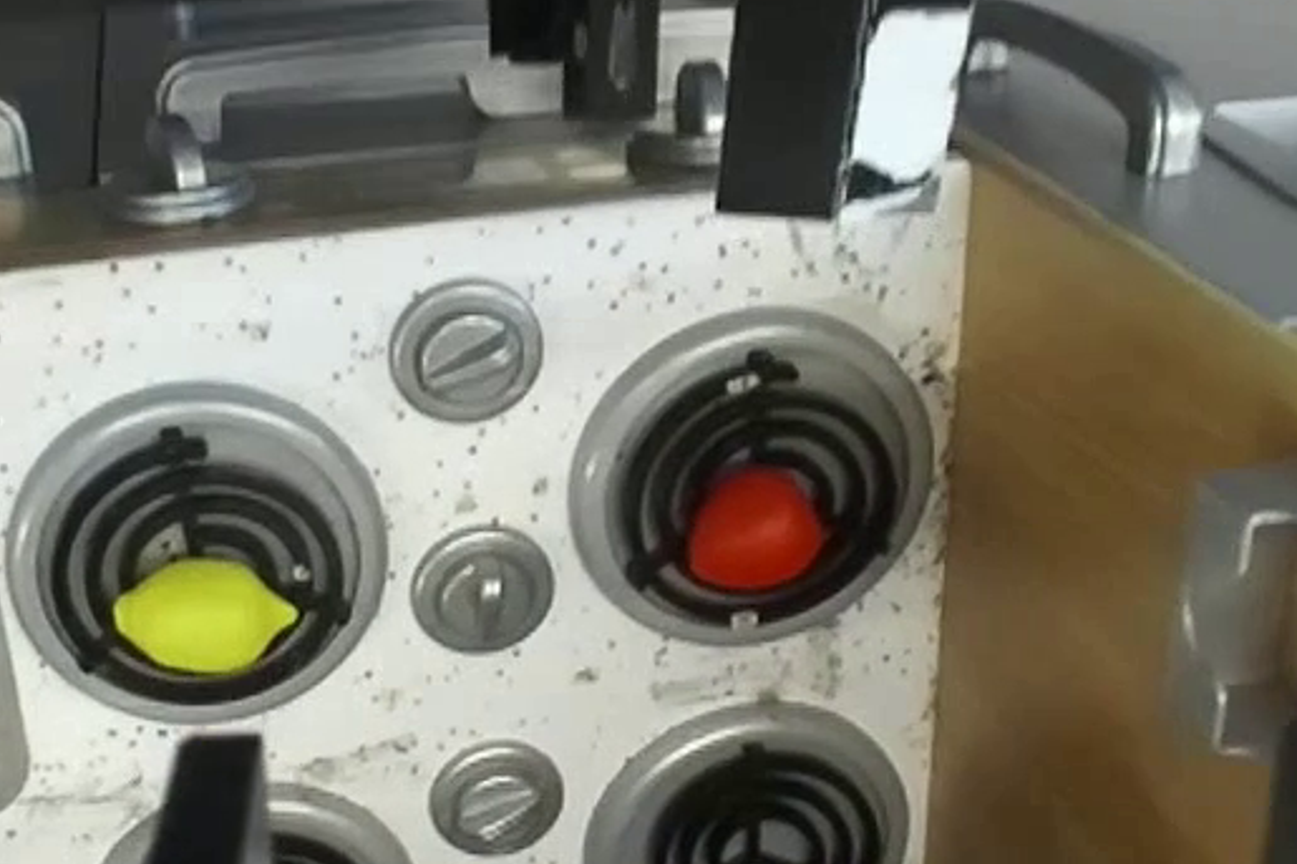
Would rotating the camera to the left push the yellow oval lemon further from the centre of view?
no
Which half, top or bottom, does the yellow oval lemon occupy after the frame is given a three-quarter turn clockwise?
bottom
